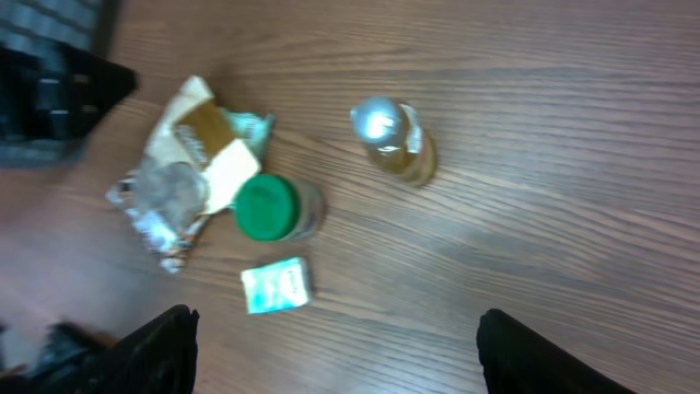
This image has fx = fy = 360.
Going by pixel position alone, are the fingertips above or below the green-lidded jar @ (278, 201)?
Below.

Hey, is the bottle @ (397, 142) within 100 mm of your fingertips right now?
No.

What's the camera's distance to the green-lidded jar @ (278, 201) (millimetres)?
~341 mm.

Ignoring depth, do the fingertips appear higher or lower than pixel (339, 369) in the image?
Higher.

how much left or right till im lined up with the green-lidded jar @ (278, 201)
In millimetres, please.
Left by 67 mm.

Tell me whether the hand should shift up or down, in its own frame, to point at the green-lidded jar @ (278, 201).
Down.

